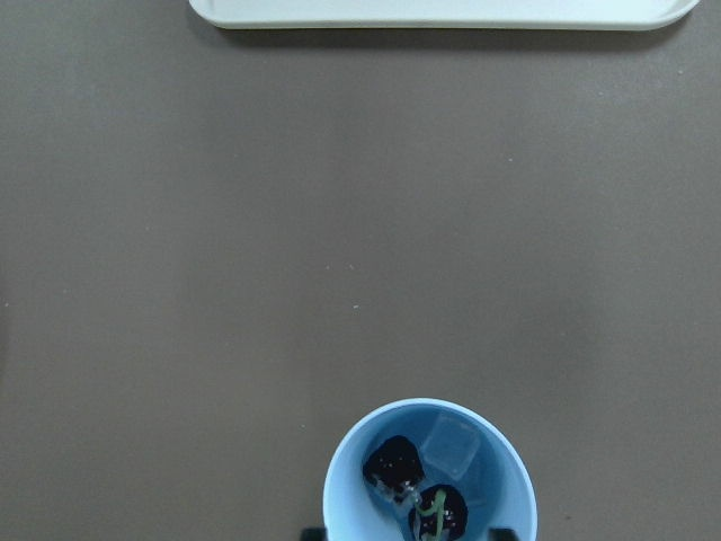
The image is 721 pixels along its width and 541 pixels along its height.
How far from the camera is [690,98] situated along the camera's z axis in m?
0.278

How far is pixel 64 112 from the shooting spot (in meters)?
0.348

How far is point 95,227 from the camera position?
0.328 meters

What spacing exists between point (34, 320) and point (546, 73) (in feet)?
1.120

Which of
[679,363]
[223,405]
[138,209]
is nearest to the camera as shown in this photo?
[679,363]

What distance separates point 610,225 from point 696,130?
69 millimetres

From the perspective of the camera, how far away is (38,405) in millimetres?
314

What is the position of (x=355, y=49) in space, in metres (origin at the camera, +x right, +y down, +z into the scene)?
(-0.004, -0.134, 0.318)

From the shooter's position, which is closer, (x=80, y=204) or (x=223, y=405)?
(x=223, y=405)

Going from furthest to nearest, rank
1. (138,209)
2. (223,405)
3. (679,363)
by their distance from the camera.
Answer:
(138,209) → (223,405) → (679,363)

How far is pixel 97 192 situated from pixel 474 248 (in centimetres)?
23.9

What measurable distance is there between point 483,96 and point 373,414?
0.640ft

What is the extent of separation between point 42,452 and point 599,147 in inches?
14.33

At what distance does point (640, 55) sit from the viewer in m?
0.286

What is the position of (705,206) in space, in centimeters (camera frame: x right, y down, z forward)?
(17.7, -3.2, 26.7)

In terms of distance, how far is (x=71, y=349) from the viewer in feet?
1.037

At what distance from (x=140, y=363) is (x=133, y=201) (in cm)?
10.1

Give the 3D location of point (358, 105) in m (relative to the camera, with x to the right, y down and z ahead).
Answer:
(-0.002, -0.098, 0.311)

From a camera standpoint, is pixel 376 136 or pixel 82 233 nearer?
pixel 376 136

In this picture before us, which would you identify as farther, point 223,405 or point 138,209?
point 138,209

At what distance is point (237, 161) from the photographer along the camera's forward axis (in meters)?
0.319

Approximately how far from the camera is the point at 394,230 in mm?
294

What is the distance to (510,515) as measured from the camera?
20.5cm
